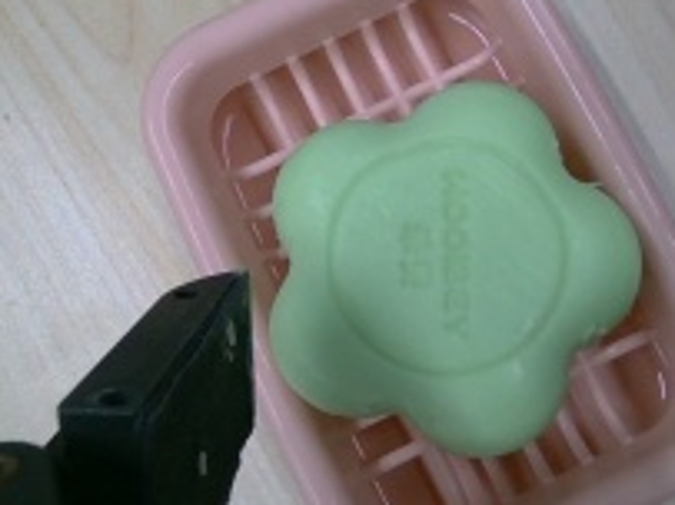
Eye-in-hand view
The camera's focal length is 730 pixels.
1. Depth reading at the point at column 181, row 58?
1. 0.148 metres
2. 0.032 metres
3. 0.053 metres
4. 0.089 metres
1
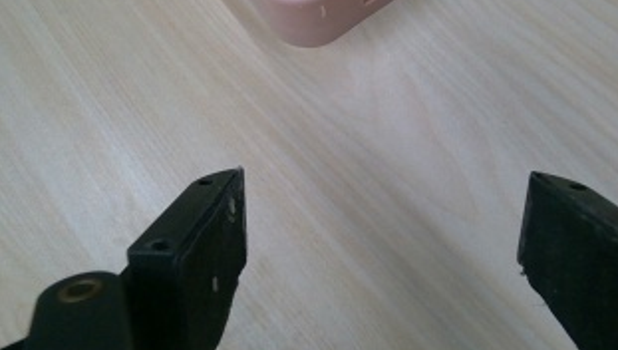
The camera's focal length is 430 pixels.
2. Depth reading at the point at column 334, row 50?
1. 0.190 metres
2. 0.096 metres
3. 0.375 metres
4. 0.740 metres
1
